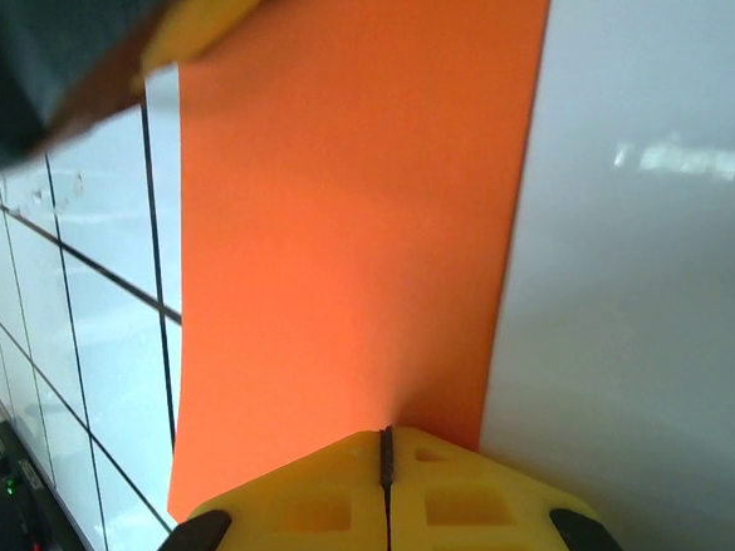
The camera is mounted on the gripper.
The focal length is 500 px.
Q: Estimate how far from the lens point [578, 215] is.
A: Roughly 63 mm.
Q: For this image, determine the depth of point [442, 416].
A: Roughly 86 mm.
Q: How far is point [616, 237] away from point [4, 241]?
A: Roughly 353 mm.
Q: Which sits closer to the camera, point [616, 237] or point [336, 38], in this frame?
A: Point [616, 237].
Q: distance from camera to point [4, 241]?
A: Roughly 305 mm.
Q: Check whether point [337, 21] lies at a greater depth than point [670, 476].
A: Yes.
Q: What distance separates point [670, 476] from point [578, 215]?
A: Roughly 35 mm.
